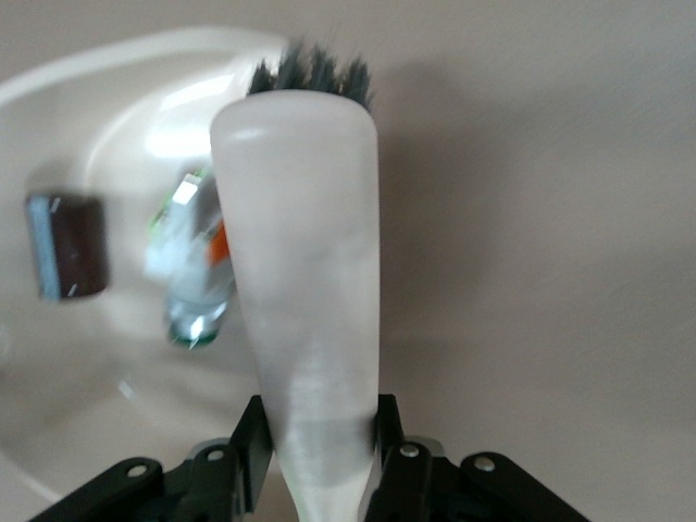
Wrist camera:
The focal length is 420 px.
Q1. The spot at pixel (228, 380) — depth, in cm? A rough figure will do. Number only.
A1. 24

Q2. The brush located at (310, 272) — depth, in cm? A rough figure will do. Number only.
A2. 12

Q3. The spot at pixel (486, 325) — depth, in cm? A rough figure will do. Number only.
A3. 18

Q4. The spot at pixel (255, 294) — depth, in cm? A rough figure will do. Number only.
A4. 12

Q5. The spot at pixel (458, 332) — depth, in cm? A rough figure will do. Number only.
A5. 19

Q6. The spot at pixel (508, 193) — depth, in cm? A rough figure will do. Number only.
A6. 16

